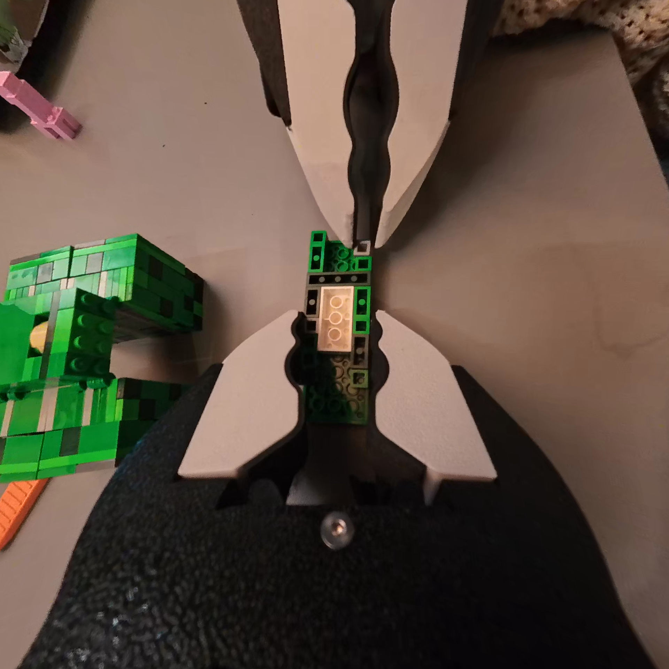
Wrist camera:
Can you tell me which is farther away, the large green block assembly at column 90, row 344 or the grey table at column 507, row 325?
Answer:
the grey table
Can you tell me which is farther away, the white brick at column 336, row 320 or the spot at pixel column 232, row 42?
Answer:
the spot at pixel column 232, row 42
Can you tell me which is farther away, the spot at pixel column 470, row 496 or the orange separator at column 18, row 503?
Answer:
the orange separator at column 18, row 503
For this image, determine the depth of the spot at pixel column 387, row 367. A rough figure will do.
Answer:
9 centimetres
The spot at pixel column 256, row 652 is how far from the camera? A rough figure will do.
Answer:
4 centimetres
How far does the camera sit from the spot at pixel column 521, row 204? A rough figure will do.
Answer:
15 centimetres
